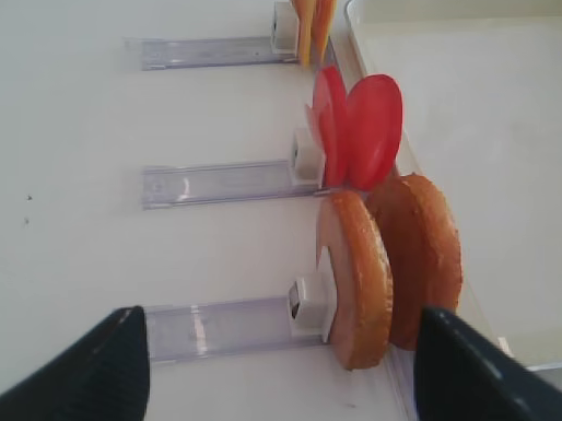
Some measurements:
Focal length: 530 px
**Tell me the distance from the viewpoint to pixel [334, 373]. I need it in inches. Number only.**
12.5

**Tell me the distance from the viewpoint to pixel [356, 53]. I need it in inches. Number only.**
18.4

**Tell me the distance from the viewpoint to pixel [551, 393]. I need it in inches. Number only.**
3.3

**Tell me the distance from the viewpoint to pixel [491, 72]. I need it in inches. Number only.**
18.8

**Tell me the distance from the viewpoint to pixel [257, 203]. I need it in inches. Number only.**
15.1

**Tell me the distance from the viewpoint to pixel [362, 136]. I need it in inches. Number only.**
13.7

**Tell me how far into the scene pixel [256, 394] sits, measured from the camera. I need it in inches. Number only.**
12.1

